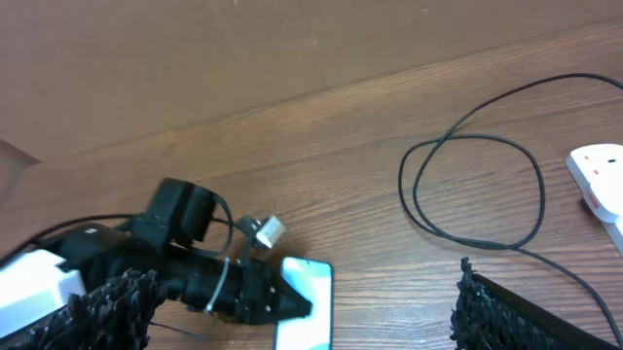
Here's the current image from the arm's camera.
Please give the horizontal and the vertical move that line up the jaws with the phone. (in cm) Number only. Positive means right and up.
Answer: (-0.7, -28.3)
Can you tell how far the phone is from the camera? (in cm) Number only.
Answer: 40.3
